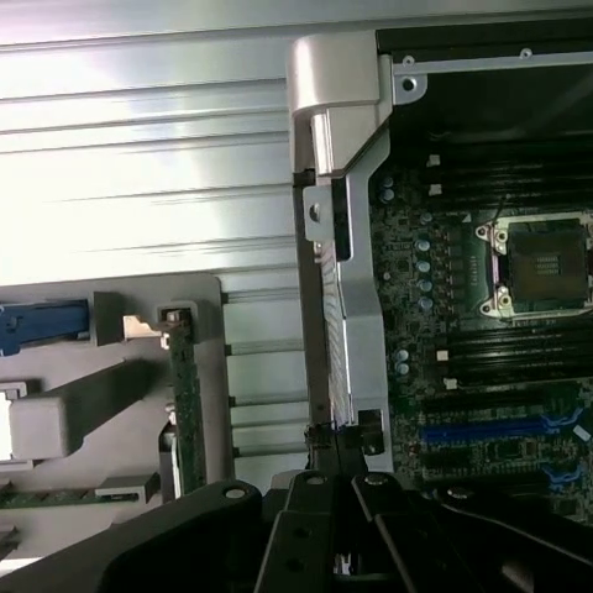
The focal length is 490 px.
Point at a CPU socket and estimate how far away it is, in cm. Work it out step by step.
Position in the image: (546, 256)
Edge pixels: (540, 215), (545, 316)
Size in pixels = √((545 - 540)² + (316 - 215)²) = 101 px
Actual size ≈ 7.4 cm
Depth = focal length × actual size / size in pixels = 490 × 7.4 / 101 = 35.9 cm
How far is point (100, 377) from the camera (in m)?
0.293
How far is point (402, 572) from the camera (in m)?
0.074
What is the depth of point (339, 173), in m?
0.212
